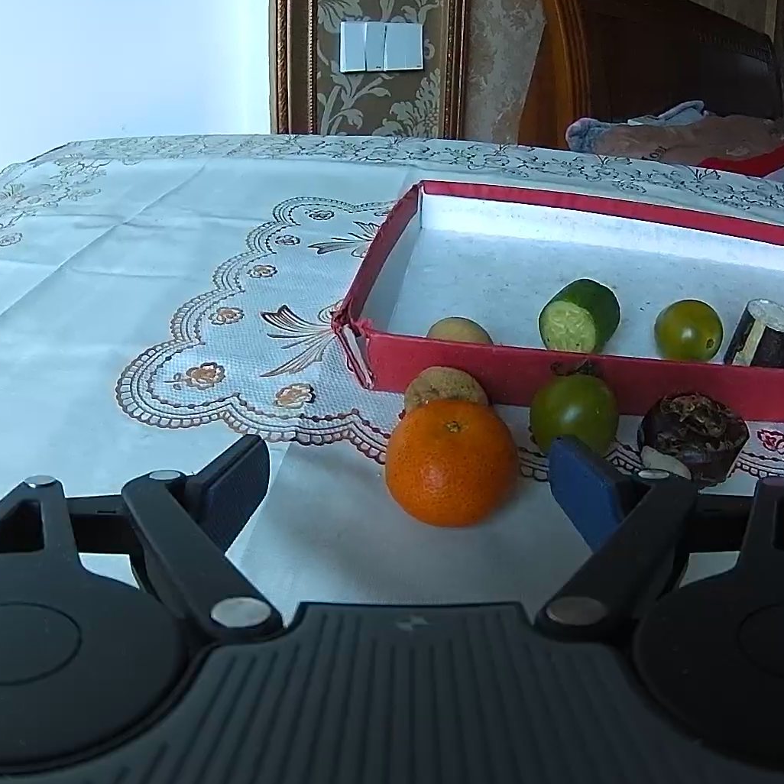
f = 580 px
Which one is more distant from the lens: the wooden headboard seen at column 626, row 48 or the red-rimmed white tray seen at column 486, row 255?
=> wooden headboard
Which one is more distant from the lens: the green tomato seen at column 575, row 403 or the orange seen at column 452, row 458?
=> green tomato
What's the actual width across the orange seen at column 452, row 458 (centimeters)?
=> 4.2
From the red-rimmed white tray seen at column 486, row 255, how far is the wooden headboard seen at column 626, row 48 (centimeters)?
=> 123.8
